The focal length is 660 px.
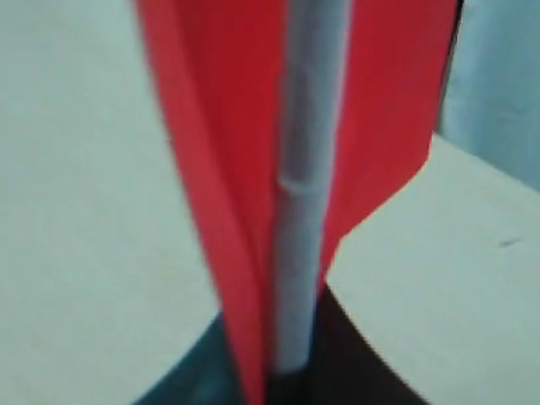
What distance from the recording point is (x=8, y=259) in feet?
1.235

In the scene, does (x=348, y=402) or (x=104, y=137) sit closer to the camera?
(x=348, y=402)

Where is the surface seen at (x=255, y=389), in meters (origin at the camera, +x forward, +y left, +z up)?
(0.079, 0.002, -0.022)

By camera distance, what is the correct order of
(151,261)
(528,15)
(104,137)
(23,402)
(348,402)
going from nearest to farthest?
(348,402) → (23,402) → (151,261) → (104,137) → (528,15)

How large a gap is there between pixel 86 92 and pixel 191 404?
0.515 m

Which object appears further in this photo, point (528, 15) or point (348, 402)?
point (528, 15)

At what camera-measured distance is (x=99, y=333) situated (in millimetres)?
338

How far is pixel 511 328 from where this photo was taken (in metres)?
0.363

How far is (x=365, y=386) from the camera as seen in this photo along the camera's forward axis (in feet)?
0.262

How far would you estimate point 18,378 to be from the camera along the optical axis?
31.1 cm

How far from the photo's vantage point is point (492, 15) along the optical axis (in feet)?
3.156

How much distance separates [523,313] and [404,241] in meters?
0.081

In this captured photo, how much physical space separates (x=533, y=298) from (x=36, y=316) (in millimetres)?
273

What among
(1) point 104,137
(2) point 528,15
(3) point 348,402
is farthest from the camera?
(2) point 528,15

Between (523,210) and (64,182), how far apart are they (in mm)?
314

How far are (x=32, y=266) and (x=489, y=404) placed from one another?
9.81 inches

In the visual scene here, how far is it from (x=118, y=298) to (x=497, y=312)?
0.208m

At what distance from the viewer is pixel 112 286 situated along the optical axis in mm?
367

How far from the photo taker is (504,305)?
0.377 metres

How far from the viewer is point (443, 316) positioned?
366mm

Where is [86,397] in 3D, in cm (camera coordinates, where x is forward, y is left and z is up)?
(30.6, 8.3, -8.8)

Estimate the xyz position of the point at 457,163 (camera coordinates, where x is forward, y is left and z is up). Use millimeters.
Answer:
(510, -145, 30)

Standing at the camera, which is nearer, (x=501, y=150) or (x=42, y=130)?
(x=42, y=130)
